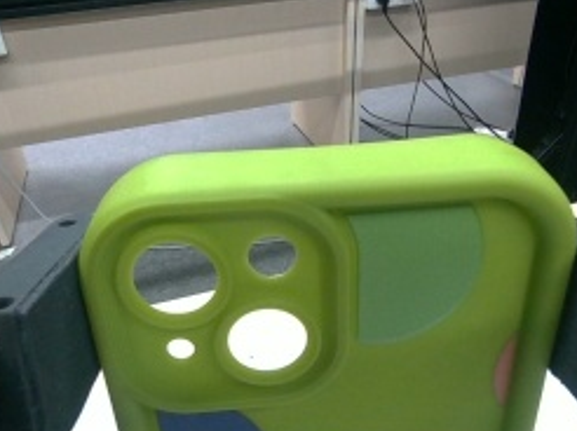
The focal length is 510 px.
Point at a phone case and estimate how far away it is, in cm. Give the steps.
Pixel: (345, 366)
Edges: (87, 308), (559, 308)
Size in the image = 559 − 87 = 472 px
Actual size ≈ 7.2 cm
Distance = focal length × actual size / size in the image = 510 × 7.2 / 472 = 7.8 cm
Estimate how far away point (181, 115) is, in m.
1.592
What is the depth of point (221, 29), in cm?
148.7
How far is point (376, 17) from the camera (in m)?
1.592
